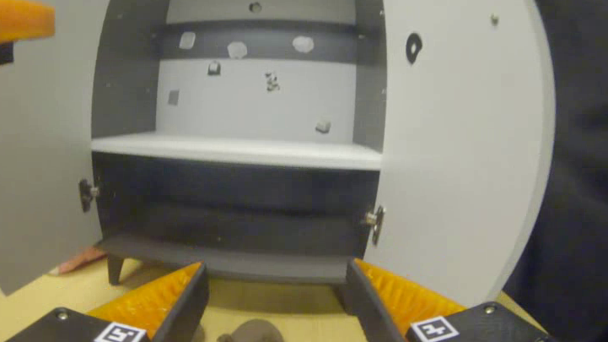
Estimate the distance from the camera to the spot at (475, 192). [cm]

approx. 17.0 cm

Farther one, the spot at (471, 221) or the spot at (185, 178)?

the spot at (185, 178)

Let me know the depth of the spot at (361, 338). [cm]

approx. 34.9 cm

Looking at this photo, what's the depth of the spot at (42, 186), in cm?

approx. 23.3 cm

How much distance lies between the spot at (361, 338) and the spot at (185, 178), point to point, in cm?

approx. 55.0 cm

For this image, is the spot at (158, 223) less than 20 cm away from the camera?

no

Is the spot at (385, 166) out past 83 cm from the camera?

no

